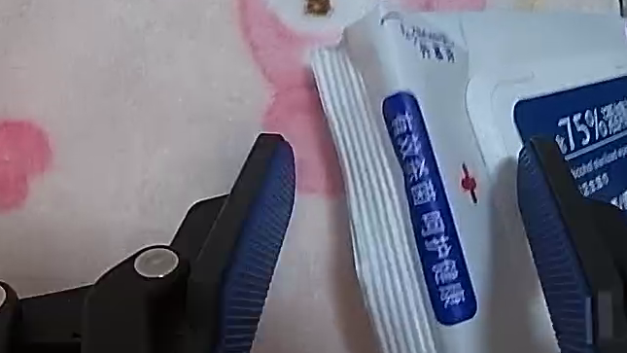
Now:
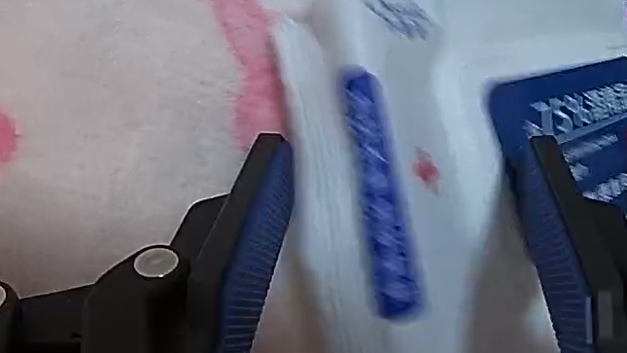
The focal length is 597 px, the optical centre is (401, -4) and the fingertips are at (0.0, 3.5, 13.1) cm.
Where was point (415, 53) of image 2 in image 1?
[449, 76]
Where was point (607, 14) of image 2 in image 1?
[613, 36]
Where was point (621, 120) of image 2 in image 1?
out of view
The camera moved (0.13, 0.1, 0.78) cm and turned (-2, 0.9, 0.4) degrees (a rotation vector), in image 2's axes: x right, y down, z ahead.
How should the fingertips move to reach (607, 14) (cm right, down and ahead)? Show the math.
Match in image 1: (613, 36)
Lens distortion: small
Corrected for the turn = (613, 36) rotated by (2, -0.9, -0.4) degrees = (602, 14)
Shift in x = 602 - 607 = -5 px, too small to triangulate
Estimated depth ~ 17.3 cm
Right of the camera ~ 6.2 cm
Down from the camera ~ 0.5 cm
Offset = (right, down, depth) - fingertips = (6.2, 0.5, 17.3) - (0.0, 3.5, 13.1) = (6.2, -3.0, 4.2) cm
Is that point where the fingertips would close? no
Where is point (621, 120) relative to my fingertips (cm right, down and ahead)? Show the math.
Match in image 1: out of view, so can't triangulate
Estimated depth ~ 15.4 cm
Right of the camera ~ 6.0 cm
Down from the camera ~ 3.4 cm
Offset = (right, down, depth) - fingertips = (6.0, 3.4, 15.4) - (0.0, 3.5, 13.1) = (6.0, -0.1, 2.3) cm
Is that point where the fingertips would close? no
